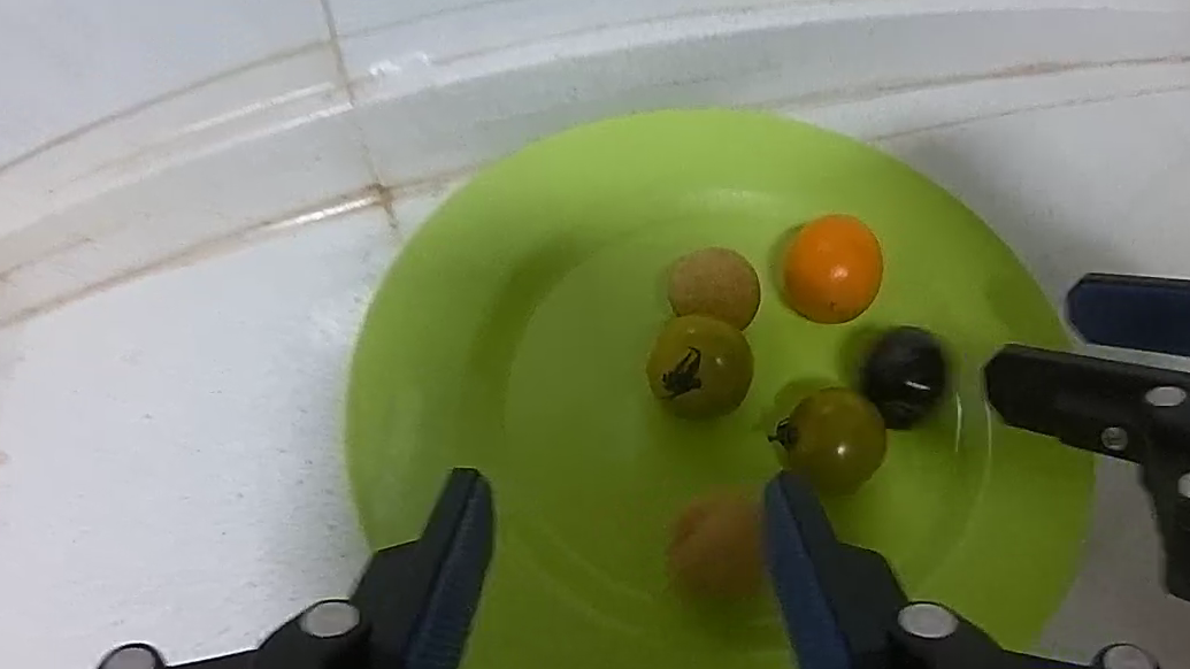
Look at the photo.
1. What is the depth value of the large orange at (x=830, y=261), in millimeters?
203
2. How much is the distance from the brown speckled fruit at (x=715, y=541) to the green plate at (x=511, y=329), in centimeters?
9.2
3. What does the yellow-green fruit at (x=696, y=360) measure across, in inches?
1.1
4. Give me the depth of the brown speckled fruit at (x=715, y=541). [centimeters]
15.4
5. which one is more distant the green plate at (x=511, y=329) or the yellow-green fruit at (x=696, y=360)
green plate
